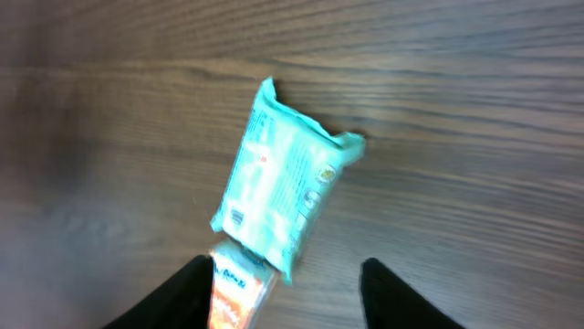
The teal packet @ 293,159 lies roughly 9.8 cm from the fingertips.
